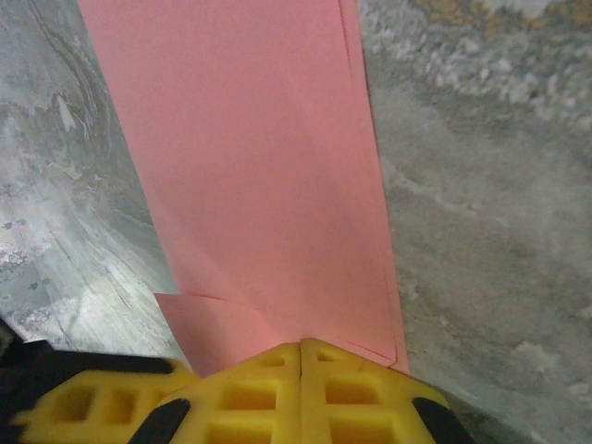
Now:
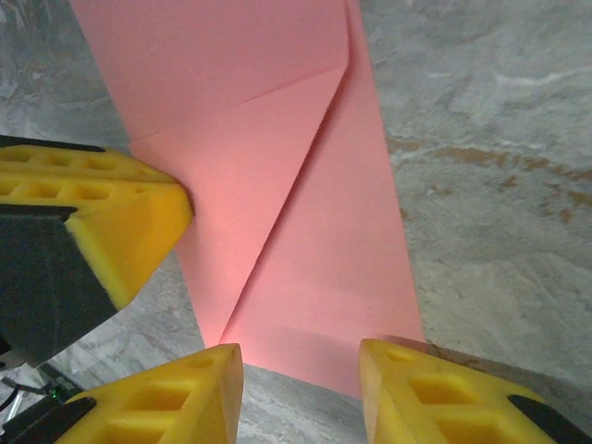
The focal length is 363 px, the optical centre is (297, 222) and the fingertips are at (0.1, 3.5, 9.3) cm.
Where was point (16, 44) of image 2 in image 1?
[82, 148]
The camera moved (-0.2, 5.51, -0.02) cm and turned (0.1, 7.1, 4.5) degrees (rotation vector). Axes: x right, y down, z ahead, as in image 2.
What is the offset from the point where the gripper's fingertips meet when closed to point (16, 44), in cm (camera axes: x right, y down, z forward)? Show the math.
Match in image 1: (82, 148)
Lens distortion: small
Without the rotation = (82, 148) rotated by (-0.1, -7.1, -4.5) degrees = (10, 163)
Shift in y = 163 - 44 = 119 px
Pixels from centre = 163 - 222 = -59 px
Depth = (focal length * move down - pixels from centre * move ahead) / shift = (363 * 5.51 - (-59) * (-0.02)) / 119 = (2000.13 - 1.18) / 119 = 1998.95 / 119 = 16.8 cm
Right of the camera: about -13.2 cm
Down from the camera: about -8.3 cm
From the fingertips = (right, down, depth) - fingertips = (-13.2, -8.3, 16.8) - (0.1, 3.5, 9.3) = (-13.3, -11.8, 7.5) cm
Between the fingers? no
